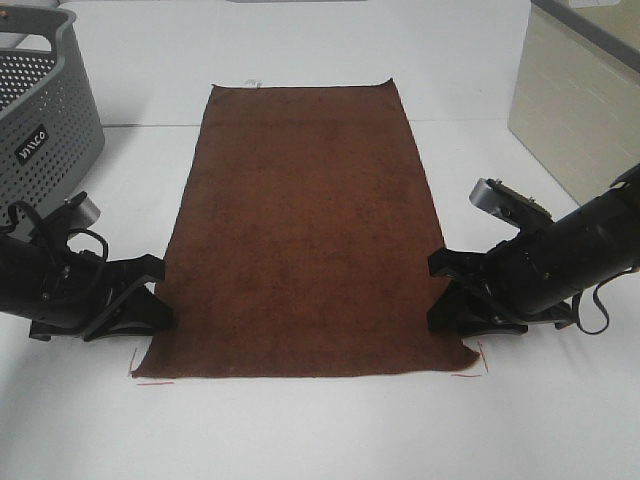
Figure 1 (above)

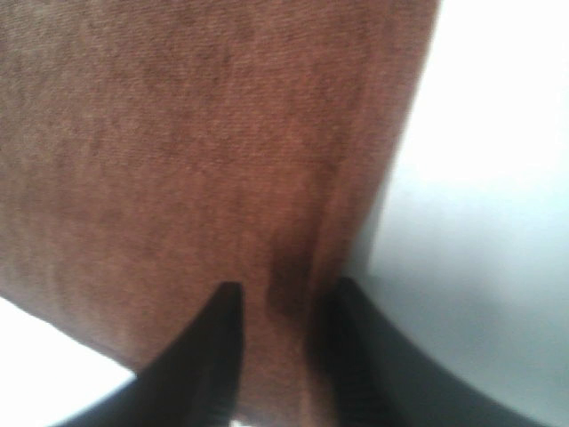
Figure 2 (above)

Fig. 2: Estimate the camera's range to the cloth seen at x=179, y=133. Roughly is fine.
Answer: about 15 centimetres
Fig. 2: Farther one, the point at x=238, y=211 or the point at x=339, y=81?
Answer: the point at x=238, y=211
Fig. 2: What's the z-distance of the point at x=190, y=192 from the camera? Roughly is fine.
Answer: about 15 centimetres
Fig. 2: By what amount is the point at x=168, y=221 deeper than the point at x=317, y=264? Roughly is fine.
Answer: about 3 centimetres
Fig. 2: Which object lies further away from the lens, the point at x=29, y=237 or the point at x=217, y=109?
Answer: the point at x=29, y=237
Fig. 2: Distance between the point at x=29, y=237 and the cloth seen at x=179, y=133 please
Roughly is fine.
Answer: about 12 centimetres
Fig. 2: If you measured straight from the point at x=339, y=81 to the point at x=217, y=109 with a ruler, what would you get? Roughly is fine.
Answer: about 4 centimetres
